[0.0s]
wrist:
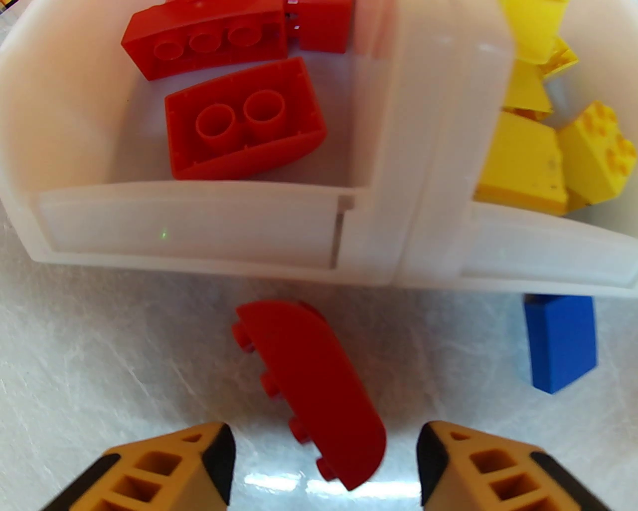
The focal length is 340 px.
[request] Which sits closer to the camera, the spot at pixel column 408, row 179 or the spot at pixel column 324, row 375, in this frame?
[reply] the spot at pixel column 408, row 179
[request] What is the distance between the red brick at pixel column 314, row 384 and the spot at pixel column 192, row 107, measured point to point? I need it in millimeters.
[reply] 92 millimeters
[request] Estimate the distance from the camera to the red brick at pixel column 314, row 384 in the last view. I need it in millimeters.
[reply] 82 millimeters
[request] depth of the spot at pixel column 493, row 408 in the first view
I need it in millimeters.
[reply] 113 millimeters
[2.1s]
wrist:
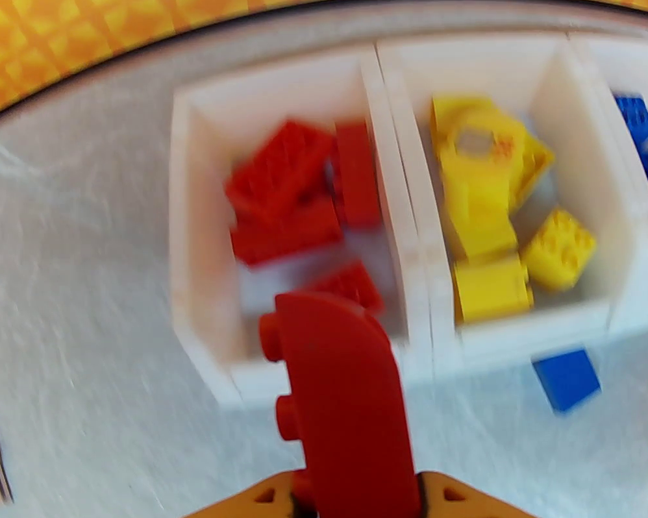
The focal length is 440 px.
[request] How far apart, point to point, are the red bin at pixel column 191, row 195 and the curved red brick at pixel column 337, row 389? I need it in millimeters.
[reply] 177 millimeters
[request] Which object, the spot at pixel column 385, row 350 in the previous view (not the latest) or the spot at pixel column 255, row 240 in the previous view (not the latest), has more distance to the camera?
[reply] the spot at pixel column 385, row 350 in the previous view (not the latest)
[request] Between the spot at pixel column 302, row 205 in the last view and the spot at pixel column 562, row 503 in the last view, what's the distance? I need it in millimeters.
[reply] 253 millimeters
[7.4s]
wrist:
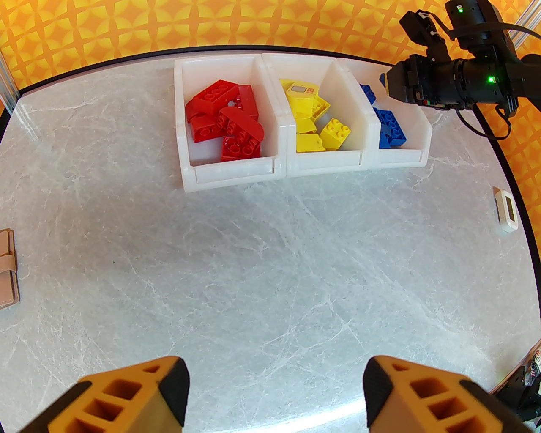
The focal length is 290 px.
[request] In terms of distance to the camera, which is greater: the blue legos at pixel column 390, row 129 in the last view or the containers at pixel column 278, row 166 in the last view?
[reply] the blue legos
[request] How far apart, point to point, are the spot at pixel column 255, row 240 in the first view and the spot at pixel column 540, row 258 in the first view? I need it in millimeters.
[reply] 76 millimeters
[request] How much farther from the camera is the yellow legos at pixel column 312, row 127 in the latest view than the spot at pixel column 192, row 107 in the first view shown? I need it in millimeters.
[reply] 271 millimeters
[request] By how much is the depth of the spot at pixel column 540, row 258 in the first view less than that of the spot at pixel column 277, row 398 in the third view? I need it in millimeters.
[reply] 198 millimeters
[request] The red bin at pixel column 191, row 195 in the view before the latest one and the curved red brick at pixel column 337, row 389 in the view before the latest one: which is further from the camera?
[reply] the red bin
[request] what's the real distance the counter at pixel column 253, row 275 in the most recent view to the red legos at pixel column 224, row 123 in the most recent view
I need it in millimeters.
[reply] 183 millimeters
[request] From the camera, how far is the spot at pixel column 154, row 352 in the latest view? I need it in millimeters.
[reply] 269 millimeters
